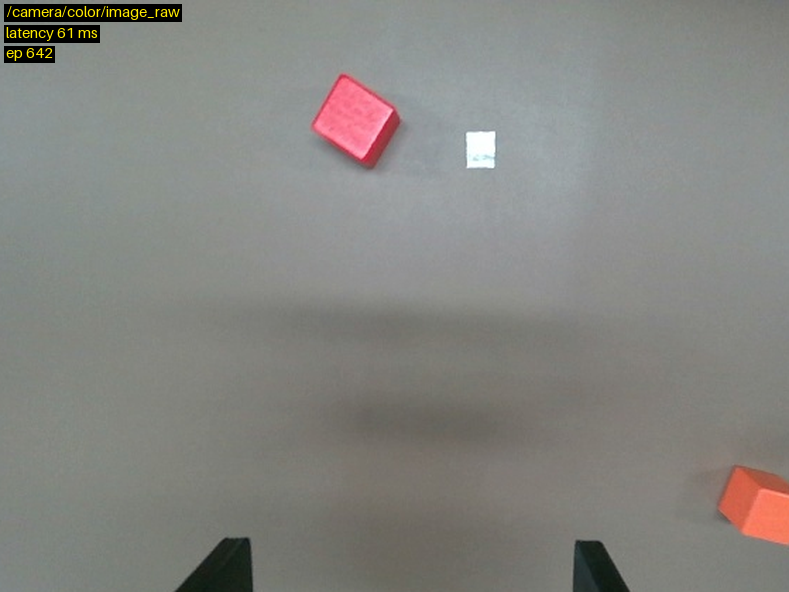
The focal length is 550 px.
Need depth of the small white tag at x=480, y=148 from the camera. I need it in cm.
47.1 cm

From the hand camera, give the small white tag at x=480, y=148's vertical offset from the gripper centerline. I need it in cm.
up: 20.3 cm

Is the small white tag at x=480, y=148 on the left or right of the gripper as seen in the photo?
right

